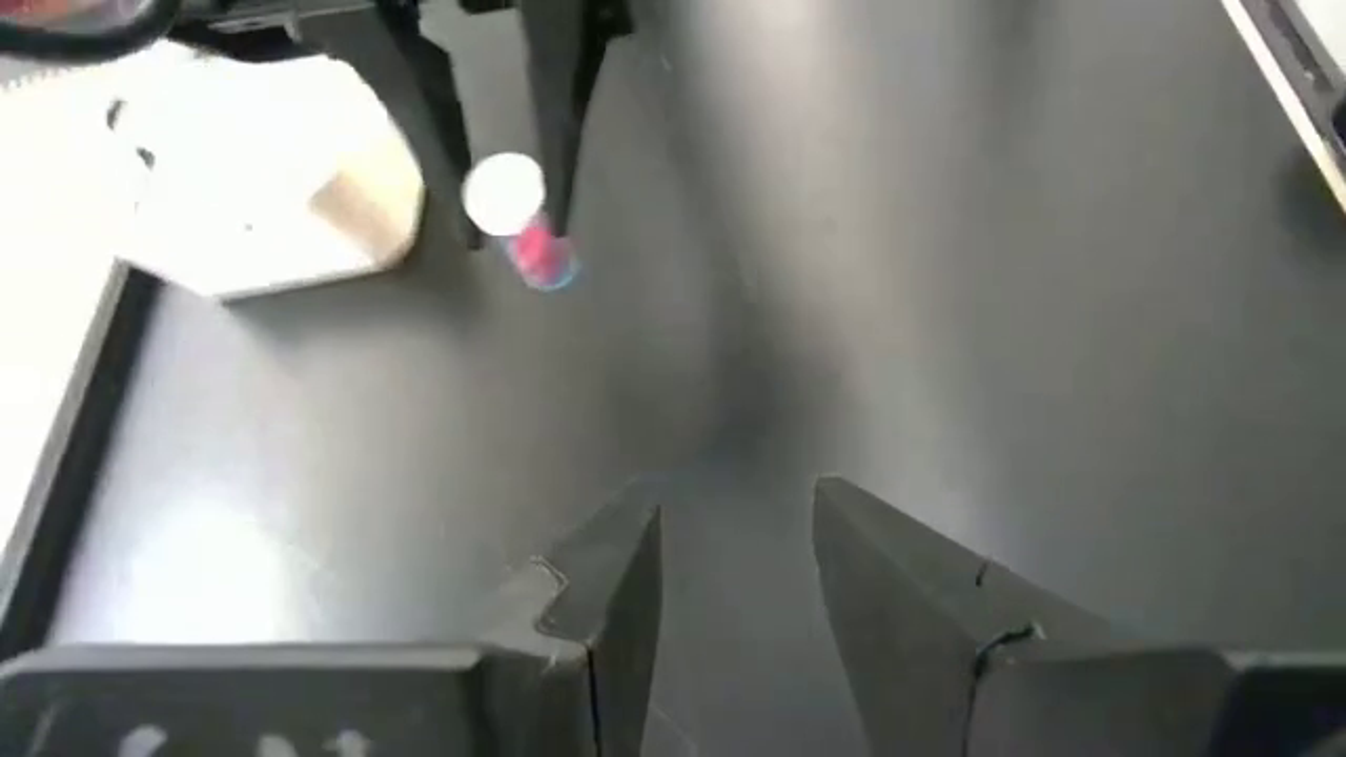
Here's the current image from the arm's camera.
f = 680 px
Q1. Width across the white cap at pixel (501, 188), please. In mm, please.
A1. About 26 millimetres.

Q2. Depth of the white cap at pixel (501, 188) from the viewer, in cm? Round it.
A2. About 22 centimetres.

